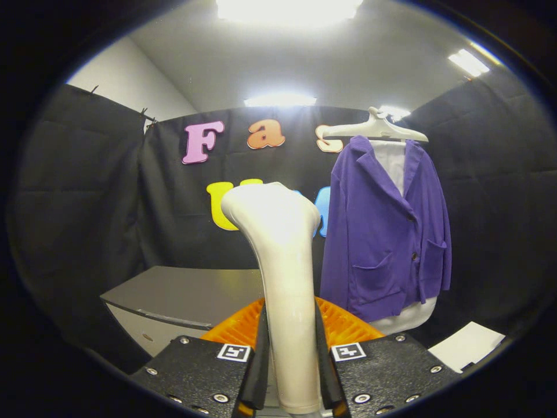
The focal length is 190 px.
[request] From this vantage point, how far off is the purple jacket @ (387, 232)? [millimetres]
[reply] 249
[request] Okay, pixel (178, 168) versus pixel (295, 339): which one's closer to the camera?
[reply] pixel (295, 339)
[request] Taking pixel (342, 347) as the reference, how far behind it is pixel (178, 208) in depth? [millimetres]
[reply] 706
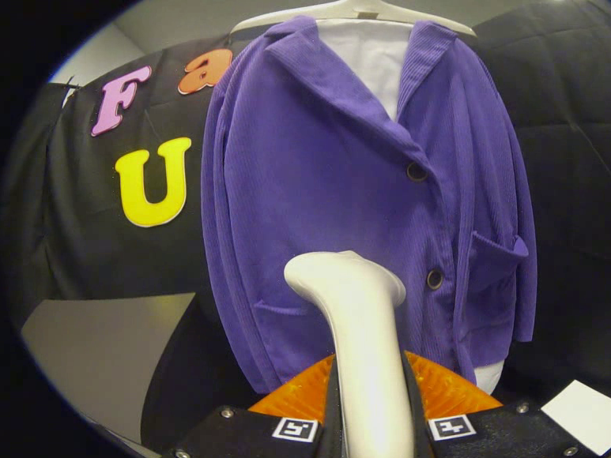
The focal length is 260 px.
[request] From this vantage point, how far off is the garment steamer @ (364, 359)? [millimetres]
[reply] 104
